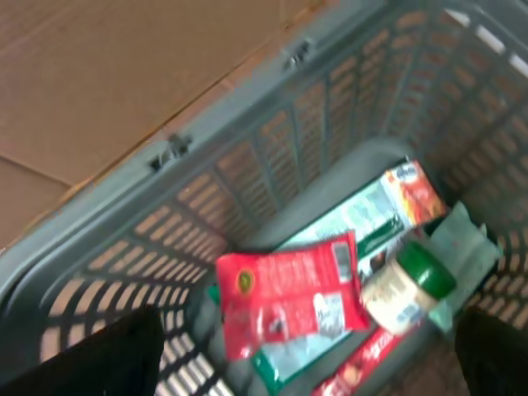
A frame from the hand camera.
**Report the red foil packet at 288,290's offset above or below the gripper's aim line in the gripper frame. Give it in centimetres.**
19.2 down

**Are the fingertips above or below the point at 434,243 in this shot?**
below

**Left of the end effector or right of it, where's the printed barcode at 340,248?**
right

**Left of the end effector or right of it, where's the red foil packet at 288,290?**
left

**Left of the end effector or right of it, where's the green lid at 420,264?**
right

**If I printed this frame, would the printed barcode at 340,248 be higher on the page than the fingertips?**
yes

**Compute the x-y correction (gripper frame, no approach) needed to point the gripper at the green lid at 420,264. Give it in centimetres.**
11.5 to the right / 14.6 down

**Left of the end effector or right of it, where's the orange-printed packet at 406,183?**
right

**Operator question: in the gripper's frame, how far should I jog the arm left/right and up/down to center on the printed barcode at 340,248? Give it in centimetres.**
3.8 to the right / 16.3 down

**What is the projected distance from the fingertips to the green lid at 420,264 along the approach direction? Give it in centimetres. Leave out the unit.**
22.4

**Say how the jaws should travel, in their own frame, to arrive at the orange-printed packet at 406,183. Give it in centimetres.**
12.0 to the right / 10.1 down / 32.7 forward

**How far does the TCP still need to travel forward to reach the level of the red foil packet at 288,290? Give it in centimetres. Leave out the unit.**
23.8

